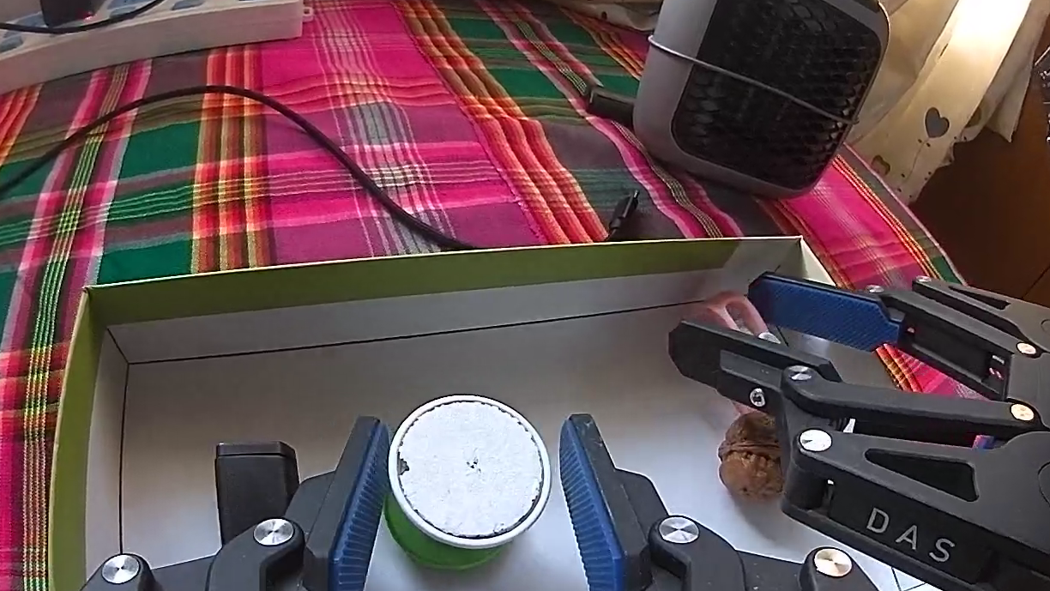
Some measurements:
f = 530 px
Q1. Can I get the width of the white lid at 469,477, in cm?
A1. 3.4 cm

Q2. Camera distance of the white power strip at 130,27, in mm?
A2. The camera is 227 mm from the white power strip at 130,27.

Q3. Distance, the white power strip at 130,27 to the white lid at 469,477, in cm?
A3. I'd say 29.9 cm.

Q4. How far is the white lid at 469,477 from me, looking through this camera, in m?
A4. Roughly 0.103 m from the viewpoint.

